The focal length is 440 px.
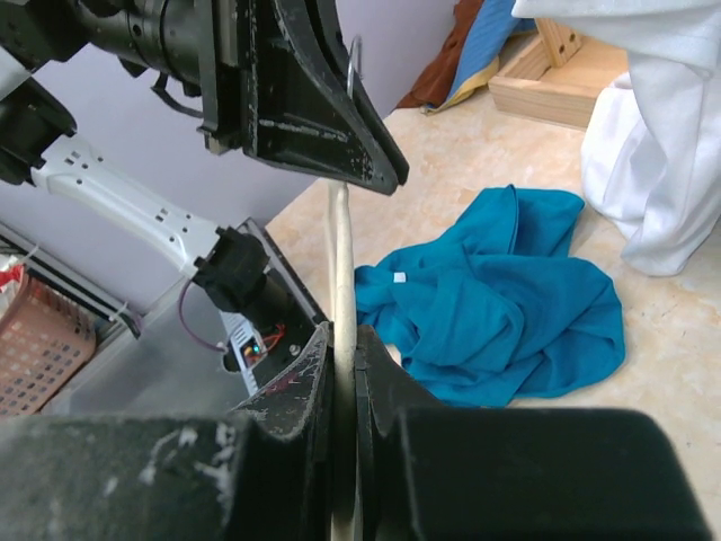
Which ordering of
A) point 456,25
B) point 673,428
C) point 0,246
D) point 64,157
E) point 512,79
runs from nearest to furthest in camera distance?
point 673,428, point 64,157, point 512,79, point 0,246, point 456,25

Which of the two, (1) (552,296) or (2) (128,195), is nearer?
(1) (552,296)

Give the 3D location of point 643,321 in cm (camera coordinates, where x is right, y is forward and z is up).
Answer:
(23.9, 36.9, -4.0)

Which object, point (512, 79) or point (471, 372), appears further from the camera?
point (512, 79)

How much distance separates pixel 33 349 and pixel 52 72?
1.574 feet

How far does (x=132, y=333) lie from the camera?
0.822m

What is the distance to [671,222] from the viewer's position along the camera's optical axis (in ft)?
1.017

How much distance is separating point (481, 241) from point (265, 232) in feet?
1.597

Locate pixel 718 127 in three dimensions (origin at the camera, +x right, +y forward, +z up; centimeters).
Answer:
(22.0, 26.9, 9.0)

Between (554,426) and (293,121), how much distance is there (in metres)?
0.228

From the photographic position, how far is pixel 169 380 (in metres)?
0.681

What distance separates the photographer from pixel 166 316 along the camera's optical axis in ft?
2.664

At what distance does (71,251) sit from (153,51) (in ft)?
2.127

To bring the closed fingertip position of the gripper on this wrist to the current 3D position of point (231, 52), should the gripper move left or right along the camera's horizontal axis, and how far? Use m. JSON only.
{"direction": "left", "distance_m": 0.057}

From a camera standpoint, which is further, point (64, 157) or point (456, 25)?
point (456, 25)

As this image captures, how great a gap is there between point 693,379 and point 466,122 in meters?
0.483

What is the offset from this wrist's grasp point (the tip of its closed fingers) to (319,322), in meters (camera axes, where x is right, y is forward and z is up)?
(-0.050, 0.433, -0.044)

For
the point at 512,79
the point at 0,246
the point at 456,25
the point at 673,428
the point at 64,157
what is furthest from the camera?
the point at 456,25

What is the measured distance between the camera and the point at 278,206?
2.938ft

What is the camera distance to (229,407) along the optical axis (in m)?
0.569

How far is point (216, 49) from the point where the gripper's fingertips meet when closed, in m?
0.154

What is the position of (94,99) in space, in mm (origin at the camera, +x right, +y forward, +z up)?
(-410, 671, 268)

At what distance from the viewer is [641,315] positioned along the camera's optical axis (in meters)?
0.372

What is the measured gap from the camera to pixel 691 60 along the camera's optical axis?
0.629 feet

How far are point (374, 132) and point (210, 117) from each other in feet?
0.283

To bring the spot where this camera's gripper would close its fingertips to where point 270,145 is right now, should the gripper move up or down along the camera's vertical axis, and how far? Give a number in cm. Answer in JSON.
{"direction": "up", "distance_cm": 9.2}

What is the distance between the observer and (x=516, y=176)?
553 mm
